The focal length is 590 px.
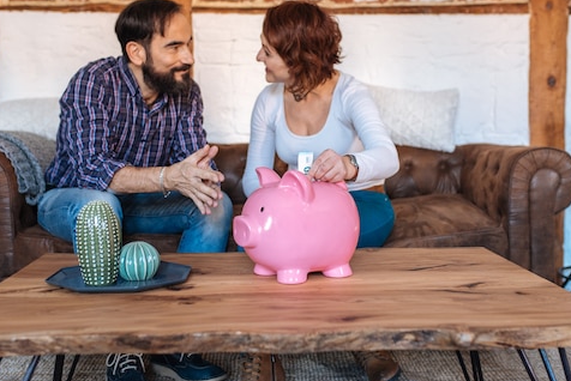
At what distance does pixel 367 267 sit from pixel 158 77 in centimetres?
116

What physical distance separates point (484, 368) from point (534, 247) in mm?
578

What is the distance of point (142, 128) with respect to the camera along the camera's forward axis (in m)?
2.22

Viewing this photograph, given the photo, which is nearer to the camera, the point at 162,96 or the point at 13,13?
the point at 162,96

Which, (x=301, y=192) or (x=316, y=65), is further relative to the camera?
(x=316, y=65)

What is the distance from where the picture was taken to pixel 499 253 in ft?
7.48

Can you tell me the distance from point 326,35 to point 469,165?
1202 mm

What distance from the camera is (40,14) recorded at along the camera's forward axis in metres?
3.29

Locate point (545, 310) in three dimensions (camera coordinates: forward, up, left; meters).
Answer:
(1.07, -0.22, -0.47)

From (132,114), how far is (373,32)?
169 cm

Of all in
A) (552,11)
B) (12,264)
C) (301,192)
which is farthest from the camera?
(552,11)

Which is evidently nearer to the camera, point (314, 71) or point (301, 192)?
point (301, 192)

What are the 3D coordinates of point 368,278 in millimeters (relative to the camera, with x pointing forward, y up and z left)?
(1329, -197, -186)

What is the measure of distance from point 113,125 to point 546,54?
8.11ft

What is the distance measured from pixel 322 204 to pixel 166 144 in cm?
117

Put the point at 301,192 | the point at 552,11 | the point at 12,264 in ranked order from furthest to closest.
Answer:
the point at 552,11 > the point at 12,264 > the point at 301,192

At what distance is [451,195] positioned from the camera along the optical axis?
2.82m

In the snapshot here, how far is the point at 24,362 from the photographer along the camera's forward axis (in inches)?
83.8

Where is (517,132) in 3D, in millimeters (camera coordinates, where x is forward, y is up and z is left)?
(3383, 337, -1344)

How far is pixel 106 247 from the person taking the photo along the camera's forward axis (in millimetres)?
1295

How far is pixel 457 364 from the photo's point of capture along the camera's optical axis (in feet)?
6.58

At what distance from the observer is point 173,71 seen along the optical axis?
2.18m

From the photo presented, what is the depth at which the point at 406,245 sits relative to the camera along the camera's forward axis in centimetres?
220
